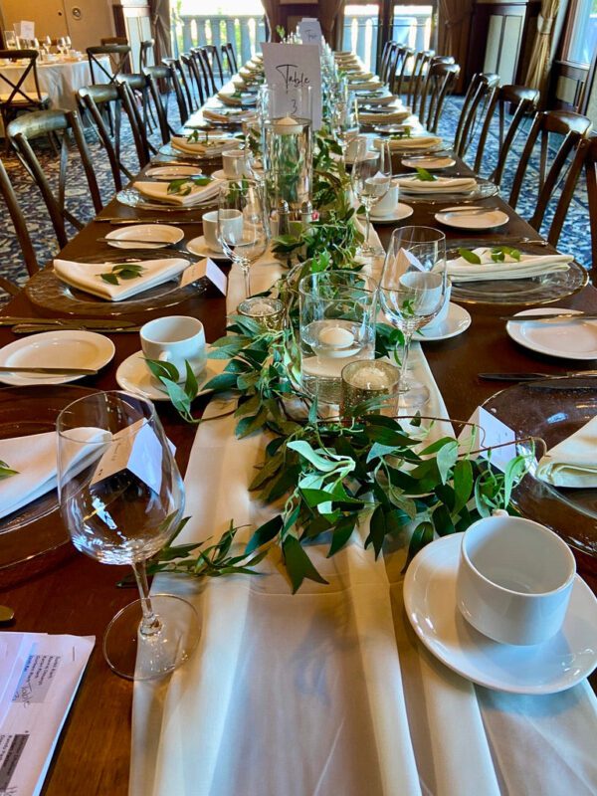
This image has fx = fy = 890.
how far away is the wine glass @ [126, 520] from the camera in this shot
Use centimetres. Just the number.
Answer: 70.5
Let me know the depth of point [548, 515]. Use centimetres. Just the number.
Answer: 79.4
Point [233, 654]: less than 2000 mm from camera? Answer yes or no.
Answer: Yes
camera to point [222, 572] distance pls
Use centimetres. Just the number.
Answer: 73.9
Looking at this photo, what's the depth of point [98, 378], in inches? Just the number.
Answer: 39.6
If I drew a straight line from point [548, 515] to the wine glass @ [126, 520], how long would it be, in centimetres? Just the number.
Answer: 37.0
